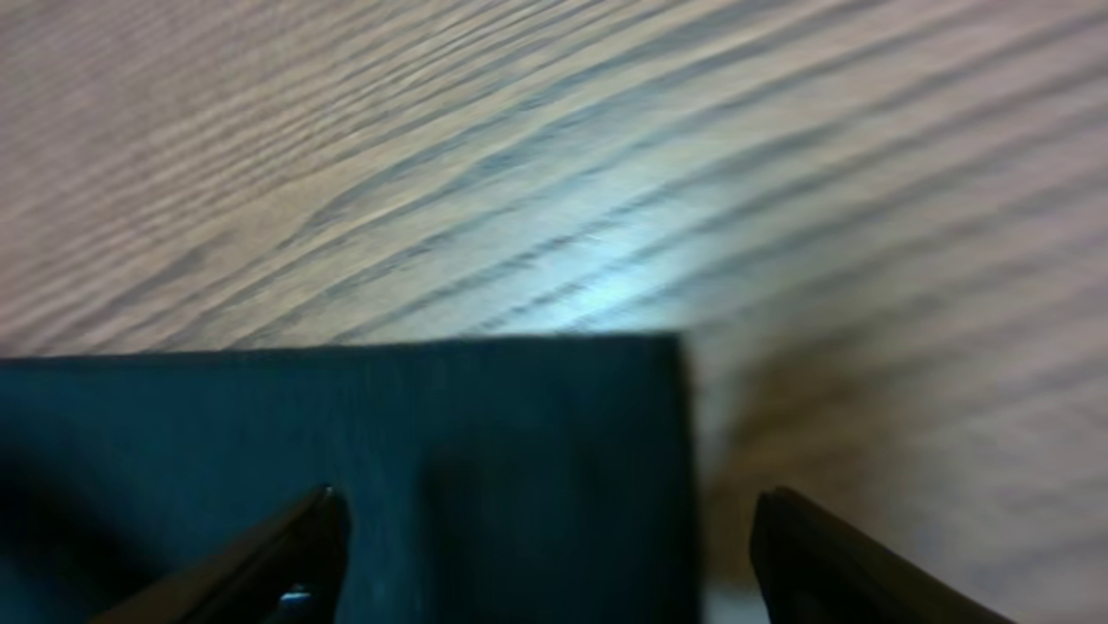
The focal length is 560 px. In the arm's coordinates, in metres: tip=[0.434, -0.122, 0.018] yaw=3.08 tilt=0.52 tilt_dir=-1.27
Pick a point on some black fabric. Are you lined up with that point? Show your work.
Black fabric: pixel (497, 448)
Going straight down, the gripper lands at: (569, 485)
Error right in the image ≈ -0.015 m
Error up in the image ≈ 0.007 m
Image right, in the arm's axes = (cos(yaw), sin(yaw)) = (cos(3.08), sin(3.08)) = (-0.998, 0.062)
Image up, in the arm's axes = (-sin(yaw), cos(yaw)) = (-0.062, -0.998)
Move = error right × image right + error up × image up = -0.015 × (-0.998, 0.062) + 0.007 × (-0.062, -0.998) = (0.015, -0.008) m
Goal = tip + move = (0.434, -0.122) + (0.015, -0.008) = (0.449, -0.130) m
Length of the move = √(0.015² + (-0.008)²) = 0.017 m
Lined up (within 0.02 m)? 0.017 < 0.02, so yes
